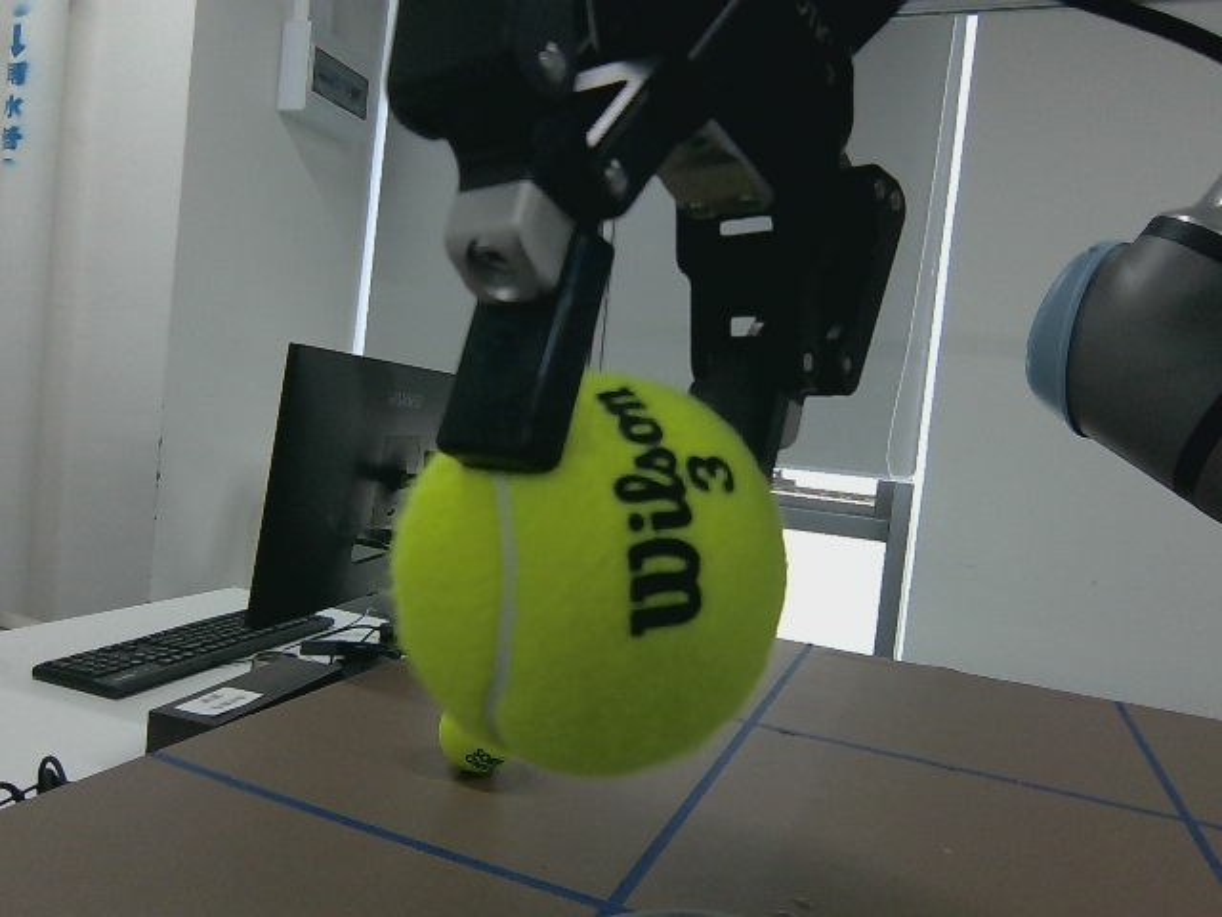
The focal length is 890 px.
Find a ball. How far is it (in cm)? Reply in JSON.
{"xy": [587, 606], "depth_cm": 14.0}
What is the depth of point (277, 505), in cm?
97.0
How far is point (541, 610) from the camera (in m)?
0.139
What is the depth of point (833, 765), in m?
0.835
